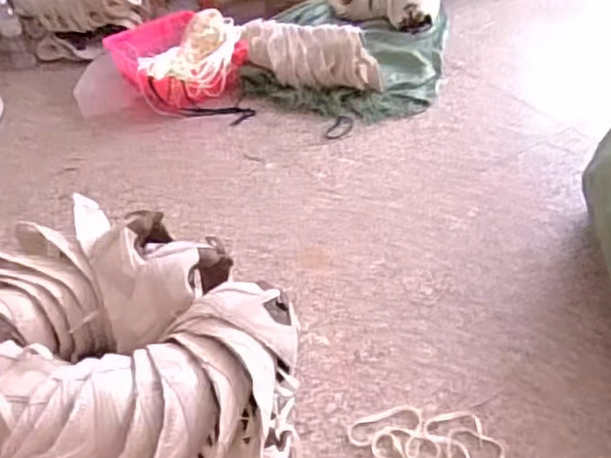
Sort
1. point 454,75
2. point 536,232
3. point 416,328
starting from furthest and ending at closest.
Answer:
point 454,75 → point 536,232 → point 416,328

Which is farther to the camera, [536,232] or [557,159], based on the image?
[557,159]

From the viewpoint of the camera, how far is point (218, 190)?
4.689 ft

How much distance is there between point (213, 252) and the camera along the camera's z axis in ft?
2.521

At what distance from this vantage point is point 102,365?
672 mm

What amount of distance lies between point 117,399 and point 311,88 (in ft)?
3.962

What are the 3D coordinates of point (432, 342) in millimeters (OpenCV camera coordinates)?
(219, 195, 1104)

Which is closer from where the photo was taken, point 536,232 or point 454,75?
point 536,232

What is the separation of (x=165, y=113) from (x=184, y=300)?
1.025 metres

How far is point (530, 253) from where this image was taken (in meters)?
1.240

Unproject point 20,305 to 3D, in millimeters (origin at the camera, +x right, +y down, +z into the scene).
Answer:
(-323, 87, 729)

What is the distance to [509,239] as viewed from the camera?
1271mm

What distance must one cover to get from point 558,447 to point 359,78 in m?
1.051

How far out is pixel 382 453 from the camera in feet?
3.110

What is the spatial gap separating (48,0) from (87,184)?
0.733 meters

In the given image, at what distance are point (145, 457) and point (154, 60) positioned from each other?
1.294 meters

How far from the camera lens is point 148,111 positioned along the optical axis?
1.692 m

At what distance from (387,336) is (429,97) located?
2.582 feet

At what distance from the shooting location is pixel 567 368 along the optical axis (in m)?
1.036

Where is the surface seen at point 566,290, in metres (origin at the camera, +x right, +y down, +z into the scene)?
(0.473, 0.112, 1.164)

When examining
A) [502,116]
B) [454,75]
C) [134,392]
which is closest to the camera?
[134,392]

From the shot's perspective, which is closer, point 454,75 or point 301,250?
point 301,250

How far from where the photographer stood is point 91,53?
75.76 inches
